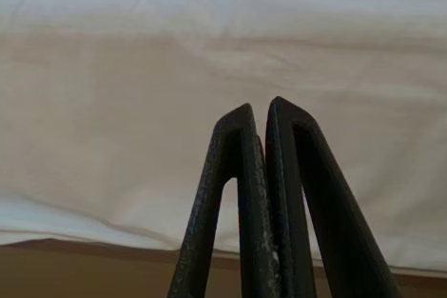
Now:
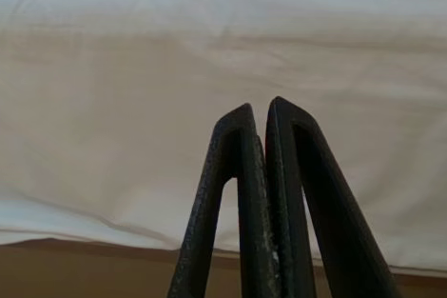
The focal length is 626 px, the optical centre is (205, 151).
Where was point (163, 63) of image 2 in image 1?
[162, 64]
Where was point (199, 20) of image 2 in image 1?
[198, 21]
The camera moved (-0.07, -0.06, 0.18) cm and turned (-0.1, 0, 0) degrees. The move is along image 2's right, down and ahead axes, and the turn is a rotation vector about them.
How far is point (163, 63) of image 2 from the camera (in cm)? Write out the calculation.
Same point in image 1: (162, 64)
Lens distortion: small
With the camera's turn undone = (162, 64) rotated by (0.1, 0, 0) degrees = (162, 63)
Parallax in x = 162 − 163 = -1 px, too small to triangulate
Estimated depth ≈ 51.2 cm
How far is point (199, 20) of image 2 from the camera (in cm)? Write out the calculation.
Same point in image 1: (198, 21)
Lens distortion: small
With the camera's turn undone = (198, 21) rotated by (0.1, 0, 0) degrees = (198, 20)
Parallax in x = 198 − 199 = -1 px, too small to triangulate
Estimated depth ≈ 49.4 cm
